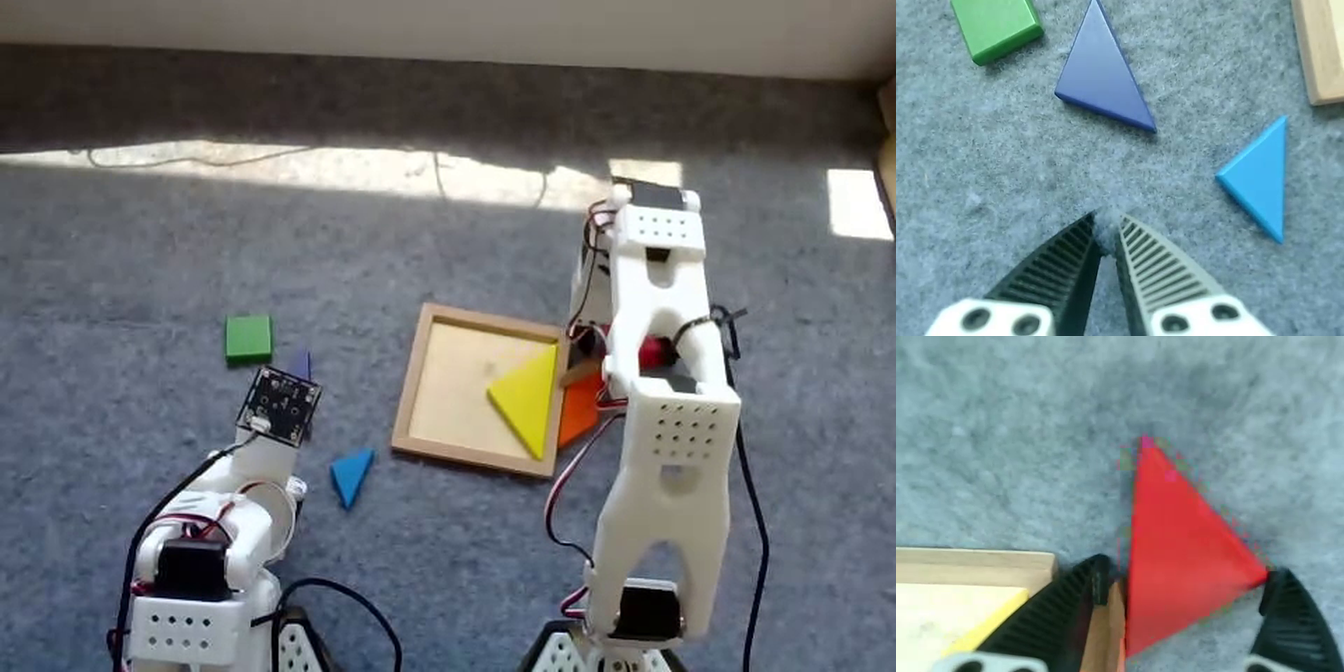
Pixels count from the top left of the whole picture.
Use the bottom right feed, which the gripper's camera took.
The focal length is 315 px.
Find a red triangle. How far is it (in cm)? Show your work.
Position in the image: (1183, 539)
Opposite edges: (1131, 545), (1251, 553)
Apparent span = √((1251 - 1131)² + (553 - 545)²) = 120 px
True span ≈ 4.0 cm
Distance = focal length × true span / apparent span = 315 × 4.0 / 120 = 10.5 cm
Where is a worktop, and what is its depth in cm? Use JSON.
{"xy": [1002, 420], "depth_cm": 8.5}
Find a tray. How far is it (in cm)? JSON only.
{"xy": [973, 558], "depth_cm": 10.8}
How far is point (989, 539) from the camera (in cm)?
10.9
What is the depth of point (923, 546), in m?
0.11
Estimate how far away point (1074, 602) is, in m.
0.09
